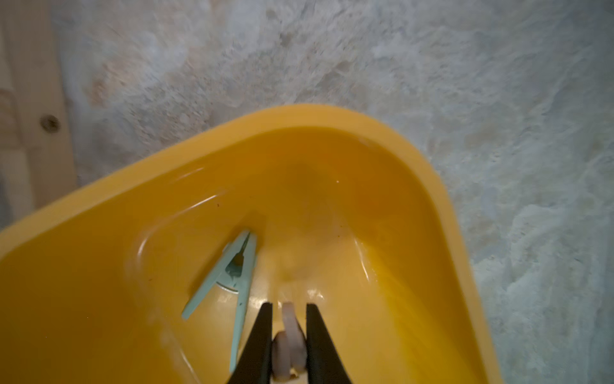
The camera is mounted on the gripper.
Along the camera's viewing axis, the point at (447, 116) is 0.13 m out.
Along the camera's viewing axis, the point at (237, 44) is 0.12 m out.
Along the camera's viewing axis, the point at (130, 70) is 0.11 m out.
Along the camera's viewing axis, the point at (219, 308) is 0.14 m out.
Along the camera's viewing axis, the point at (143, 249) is 0.12 m out.
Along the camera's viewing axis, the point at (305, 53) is 0.12 m out.
